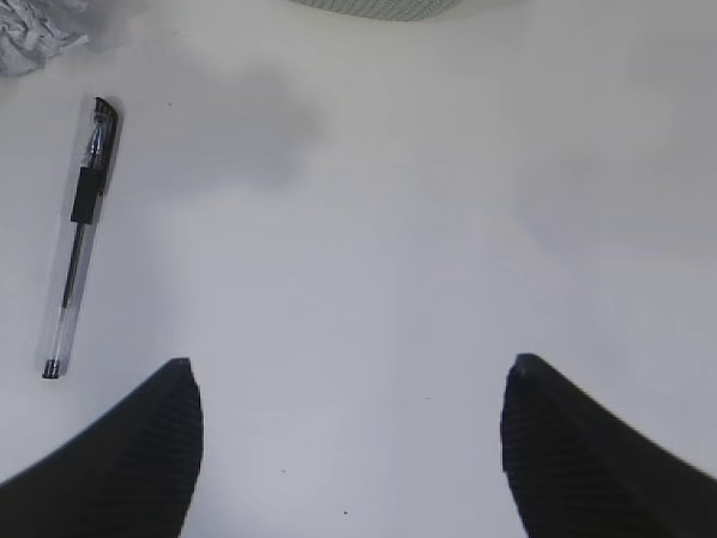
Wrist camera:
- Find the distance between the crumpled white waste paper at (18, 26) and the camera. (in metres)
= 0.280
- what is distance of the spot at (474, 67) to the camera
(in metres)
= 0.362
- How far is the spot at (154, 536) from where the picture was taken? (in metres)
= 0.094
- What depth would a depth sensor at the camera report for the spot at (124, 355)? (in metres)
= 0.323
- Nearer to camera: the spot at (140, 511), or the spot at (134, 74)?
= spot at (140, 511)
